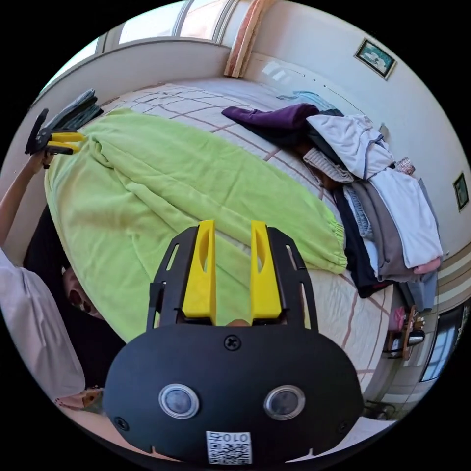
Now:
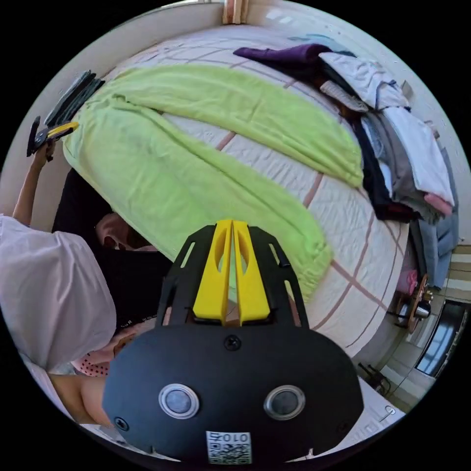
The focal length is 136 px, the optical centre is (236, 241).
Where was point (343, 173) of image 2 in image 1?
[326, 264]
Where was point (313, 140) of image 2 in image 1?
[296, 231]
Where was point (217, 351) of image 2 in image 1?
on the gripper
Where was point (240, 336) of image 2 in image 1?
on the gripper
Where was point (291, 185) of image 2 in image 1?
hidden
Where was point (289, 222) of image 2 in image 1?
hidden
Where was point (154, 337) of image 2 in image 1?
on the gripper
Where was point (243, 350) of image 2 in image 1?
on the gripper
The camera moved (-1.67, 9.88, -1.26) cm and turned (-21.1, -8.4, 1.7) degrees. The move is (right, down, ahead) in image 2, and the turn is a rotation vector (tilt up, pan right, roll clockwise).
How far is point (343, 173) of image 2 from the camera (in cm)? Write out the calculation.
Same point in image 1: (326, 264)
Lens distortion: too large to triangulate
Estimated depth ≈ 21.3 cm
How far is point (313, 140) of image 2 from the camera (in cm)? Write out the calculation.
Same point in image 1: (296, 231)
Lens distortion: too large to triangulate
Estimated depth ≈ 19.9 cm
